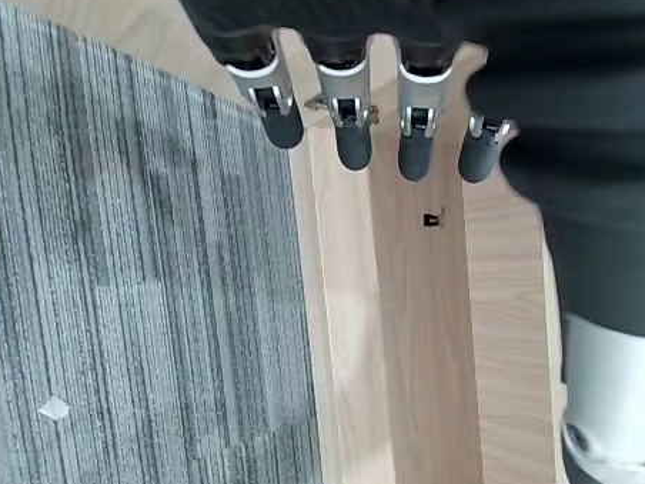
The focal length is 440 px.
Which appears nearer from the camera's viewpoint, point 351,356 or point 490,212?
point 351,356

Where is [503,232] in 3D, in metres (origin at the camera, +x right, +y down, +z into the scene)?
(0.337, -0.020, 0.800)

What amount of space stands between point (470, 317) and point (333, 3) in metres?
0.849

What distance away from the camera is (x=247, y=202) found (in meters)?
0.708

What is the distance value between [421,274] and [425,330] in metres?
0.103

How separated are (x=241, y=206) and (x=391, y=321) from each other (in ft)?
1.009

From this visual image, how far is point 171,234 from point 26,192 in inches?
6.25

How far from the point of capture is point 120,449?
58.5 centimetres

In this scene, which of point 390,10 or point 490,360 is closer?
point 390,10

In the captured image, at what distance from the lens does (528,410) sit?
0.760 m

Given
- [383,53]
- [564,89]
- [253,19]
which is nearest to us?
[564,89]

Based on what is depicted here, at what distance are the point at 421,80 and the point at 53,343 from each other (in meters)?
0.573

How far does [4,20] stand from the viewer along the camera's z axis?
1.879ft

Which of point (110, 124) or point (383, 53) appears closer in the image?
point (383, 53)

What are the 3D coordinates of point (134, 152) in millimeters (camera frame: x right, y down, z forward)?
(-237, -112, 631)

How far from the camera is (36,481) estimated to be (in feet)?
1.768

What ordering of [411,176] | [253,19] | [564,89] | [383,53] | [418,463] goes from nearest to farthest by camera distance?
[564,89], [253,19], [411,176], [383,53], [418,463]

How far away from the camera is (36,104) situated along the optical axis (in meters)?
0.580

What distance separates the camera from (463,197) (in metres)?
0.862

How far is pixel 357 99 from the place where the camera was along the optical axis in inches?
6.03

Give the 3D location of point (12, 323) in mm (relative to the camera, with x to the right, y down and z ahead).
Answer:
(-344, 94, 546)

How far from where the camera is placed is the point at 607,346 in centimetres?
6.3

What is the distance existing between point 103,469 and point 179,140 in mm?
438
